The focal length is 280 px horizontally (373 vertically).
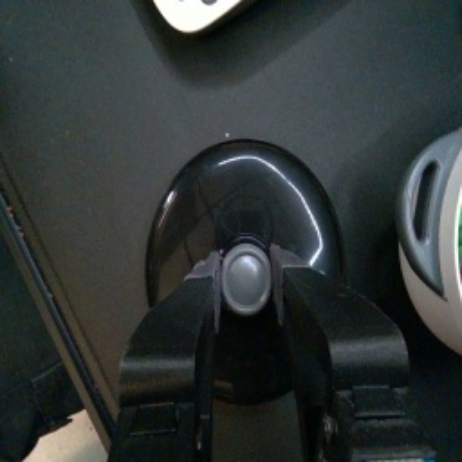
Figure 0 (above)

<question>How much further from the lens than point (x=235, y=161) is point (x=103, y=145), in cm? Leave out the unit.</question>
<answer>3.1</answer>
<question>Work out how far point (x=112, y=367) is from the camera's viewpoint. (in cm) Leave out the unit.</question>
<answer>18.2</answer>
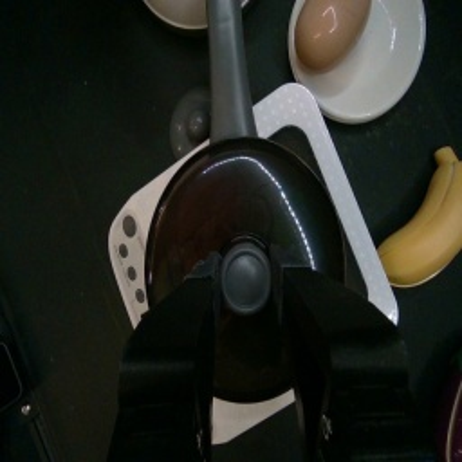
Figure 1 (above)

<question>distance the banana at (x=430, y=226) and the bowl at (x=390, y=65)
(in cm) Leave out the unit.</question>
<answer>10.0</answer>
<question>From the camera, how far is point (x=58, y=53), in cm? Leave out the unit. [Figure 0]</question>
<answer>19.0</answer>
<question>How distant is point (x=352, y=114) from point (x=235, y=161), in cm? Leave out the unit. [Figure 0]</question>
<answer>8.8</answer>
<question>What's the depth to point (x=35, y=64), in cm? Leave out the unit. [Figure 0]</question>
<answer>19.0</answer>
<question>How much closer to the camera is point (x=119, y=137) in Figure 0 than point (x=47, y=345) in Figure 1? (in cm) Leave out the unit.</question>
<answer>7.0</answer>
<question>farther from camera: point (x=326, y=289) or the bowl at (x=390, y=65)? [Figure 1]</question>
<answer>bowl at (x=390, y=65)</answer>
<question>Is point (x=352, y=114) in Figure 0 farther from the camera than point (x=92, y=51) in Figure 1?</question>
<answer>no</answer>
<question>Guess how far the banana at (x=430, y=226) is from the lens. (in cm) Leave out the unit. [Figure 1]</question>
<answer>19.7</answer>
